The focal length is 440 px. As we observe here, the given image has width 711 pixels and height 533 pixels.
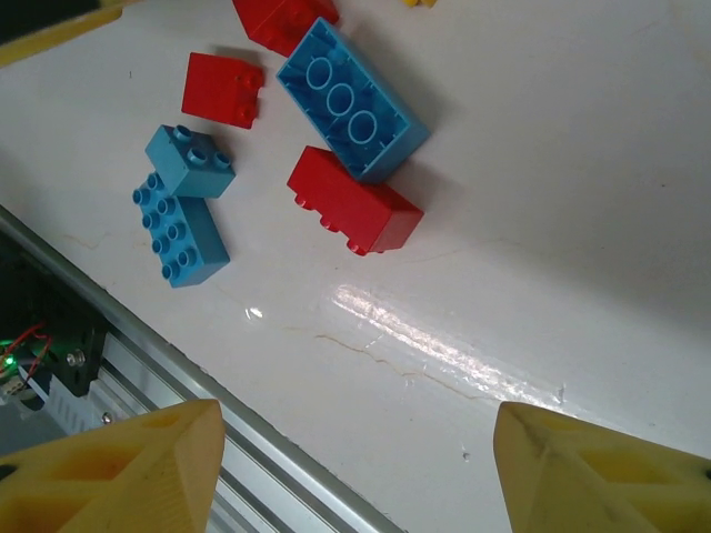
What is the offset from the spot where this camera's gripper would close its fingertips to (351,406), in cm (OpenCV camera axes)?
(-0.2, 3.5, 12.0)

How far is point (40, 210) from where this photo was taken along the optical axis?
0.353 metres

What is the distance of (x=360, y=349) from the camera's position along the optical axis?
20.9 cm

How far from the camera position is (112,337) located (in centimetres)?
31.7

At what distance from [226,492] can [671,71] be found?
0.987 ft

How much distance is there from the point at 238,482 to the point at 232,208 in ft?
0.537

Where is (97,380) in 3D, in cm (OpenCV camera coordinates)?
(-19.6, 8.7, 33.1)

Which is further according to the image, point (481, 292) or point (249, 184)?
point (249, 184)

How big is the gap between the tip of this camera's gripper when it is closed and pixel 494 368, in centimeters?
10.0

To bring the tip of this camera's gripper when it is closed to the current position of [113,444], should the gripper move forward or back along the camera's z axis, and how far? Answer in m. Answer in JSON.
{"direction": "back", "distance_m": 0.022}

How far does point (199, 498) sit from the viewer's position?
0.082 meters

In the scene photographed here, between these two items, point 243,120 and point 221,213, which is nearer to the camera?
point 243,120

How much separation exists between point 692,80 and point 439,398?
146mm

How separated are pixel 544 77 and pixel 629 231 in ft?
0.207

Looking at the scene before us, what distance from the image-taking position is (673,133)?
0.461ft

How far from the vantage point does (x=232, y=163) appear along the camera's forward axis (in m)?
0.240

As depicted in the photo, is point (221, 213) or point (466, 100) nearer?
point (466, 100)

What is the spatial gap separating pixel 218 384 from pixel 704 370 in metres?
0.234

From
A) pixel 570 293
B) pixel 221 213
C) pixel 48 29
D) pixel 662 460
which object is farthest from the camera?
pixel 221 213

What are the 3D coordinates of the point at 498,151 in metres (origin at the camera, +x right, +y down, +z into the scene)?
(0.056, -0.045, 0.169)

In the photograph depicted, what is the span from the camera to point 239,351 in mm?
250

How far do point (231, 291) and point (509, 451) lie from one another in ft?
0.631

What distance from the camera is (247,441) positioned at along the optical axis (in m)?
0.254

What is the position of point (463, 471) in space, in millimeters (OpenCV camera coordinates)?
(48, 88, 187)

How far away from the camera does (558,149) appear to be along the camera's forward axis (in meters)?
0.158

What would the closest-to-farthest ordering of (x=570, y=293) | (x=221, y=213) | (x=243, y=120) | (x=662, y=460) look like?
(x=662, y=460) → (x=570, y=293) → (x=243, y=120) → (x=221, y=213)

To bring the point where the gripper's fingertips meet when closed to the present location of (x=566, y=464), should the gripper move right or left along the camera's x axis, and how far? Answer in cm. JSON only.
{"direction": "right", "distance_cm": 3.1}
